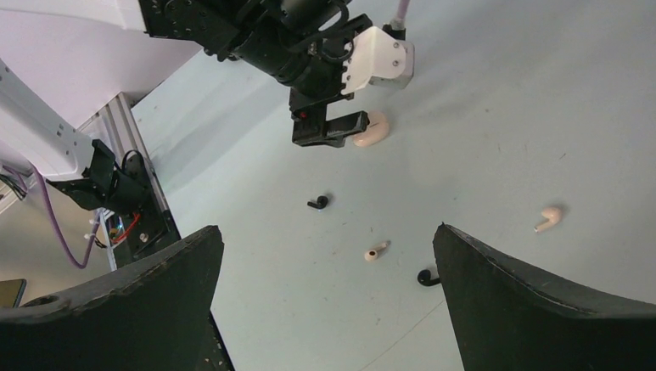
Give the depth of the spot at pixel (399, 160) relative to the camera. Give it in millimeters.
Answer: Somewhere near 485 millimeters.
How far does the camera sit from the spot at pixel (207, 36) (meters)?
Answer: Approximately 0.310 meters.
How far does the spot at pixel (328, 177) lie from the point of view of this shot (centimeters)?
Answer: Approximately 51.5 centimeters.
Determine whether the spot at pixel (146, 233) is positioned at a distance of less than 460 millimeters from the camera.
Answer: No
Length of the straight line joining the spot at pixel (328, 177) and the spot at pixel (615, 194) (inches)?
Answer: I'd say 13.0 inches.
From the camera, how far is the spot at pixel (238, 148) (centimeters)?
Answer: That's 60.3 centimeters.
